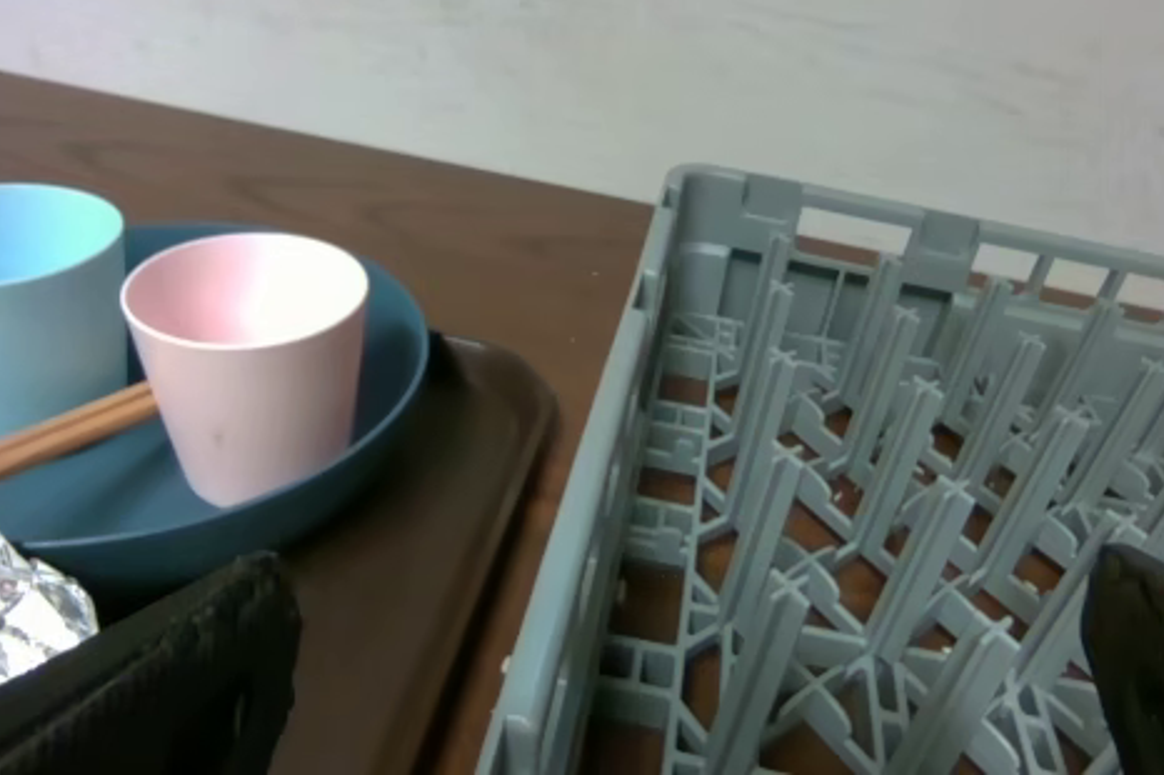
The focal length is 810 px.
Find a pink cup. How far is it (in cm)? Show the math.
Location: (243, 301)
Endpoints: (223, 236), (311, 473)
Size in pixels = √((311 − 223)² + (473 − 236)²) = 253 px
True size ≈ 9.3 cm
Depth = focal length × true size ÷ size in pixels = 810 × 9.3 ÷ 253 = 29.8 cm
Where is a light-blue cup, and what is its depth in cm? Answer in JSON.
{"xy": [6, 338], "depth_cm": 25.7}
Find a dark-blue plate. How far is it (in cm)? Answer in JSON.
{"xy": [106, 513], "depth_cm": 28.3}
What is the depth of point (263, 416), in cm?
26.0
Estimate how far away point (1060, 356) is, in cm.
40.7
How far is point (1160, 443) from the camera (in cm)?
40.1
